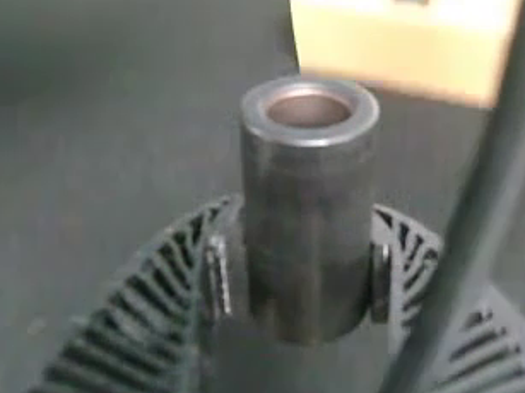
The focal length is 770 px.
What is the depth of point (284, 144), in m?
0.105
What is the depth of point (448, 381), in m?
0.089
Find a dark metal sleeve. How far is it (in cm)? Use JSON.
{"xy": [315, 175], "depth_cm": 10.7}
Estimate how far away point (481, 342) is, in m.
0.095
